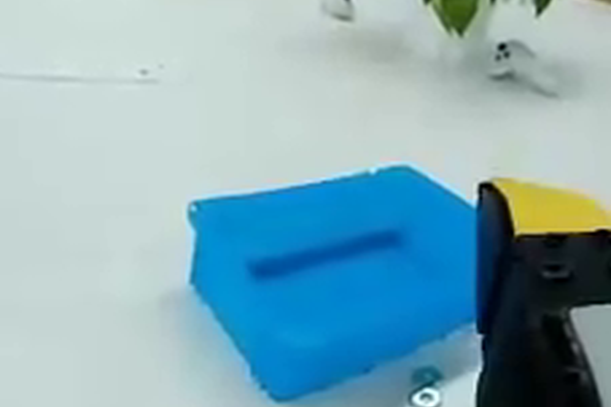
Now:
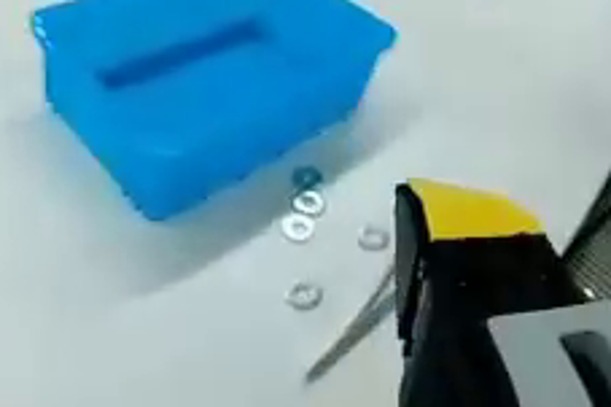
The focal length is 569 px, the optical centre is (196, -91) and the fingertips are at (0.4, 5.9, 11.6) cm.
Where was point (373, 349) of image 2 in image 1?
out of view
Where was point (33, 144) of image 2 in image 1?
[178, 321]
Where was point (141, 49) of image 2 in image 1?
[288, 247]
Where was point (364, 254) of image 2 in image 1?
out of view
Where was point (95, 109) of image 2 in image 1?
[238, 295]
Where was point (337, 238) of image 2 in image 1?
out of view
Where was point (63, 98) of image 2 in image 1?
[206, 282]
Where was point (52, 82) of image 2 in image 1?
[198, 266]
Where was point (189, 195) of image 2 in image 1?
[315, 380]
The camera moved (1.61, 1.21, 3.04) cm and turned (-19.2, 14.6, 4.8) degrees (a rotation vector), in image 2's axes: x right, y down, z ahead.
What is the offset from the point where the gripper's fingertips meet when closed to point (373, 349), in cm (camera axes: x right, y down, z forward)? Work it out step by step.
Match in image 1: out of view, so can't triangulate
Depth ≈ 16.7 cm
Right of the camera ≈ 7.0 cm
Down from the camera ≈ 17.4 cm
Offset = (right, down, depth) - fingertips = (7.0, 17.4, 16.7) - (0.4, 5.9, 11.6) = (6.6, 11.5, 5.1) cm
If I closed now, would that point be between the fingertips? no
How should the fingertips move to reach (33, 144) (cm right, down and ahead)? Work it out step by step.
Match in image 1: (178, 321)
Lens distortion: too large to triangulate
Depth ≈ 26.2 cm
Right of the camera ≈ -8.3 cm
Down from the camera ≈ 11.9 cm
Offset = (right, down, depth) - fingertips = (-8.3, 11.9, 26.2) - (0.4, 5.9, 11.6) = (-8.7, 6.0, 14.6) cm
If I closed now, would that point be between the fingertips? no
